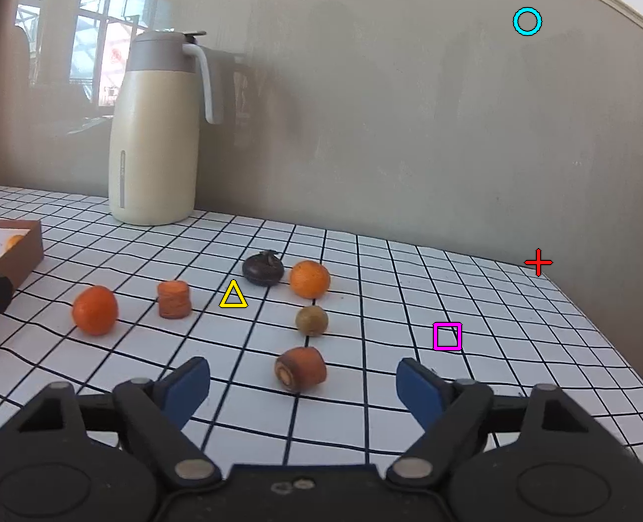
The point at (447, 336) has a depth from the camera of 13.4 in.
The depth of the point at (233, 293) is 14.0 in.
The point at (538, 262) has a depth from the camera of 23.7 in.
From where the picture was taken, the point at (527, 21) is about 17.8 in away.
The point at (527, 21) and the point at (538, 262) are 17.0 in apart.
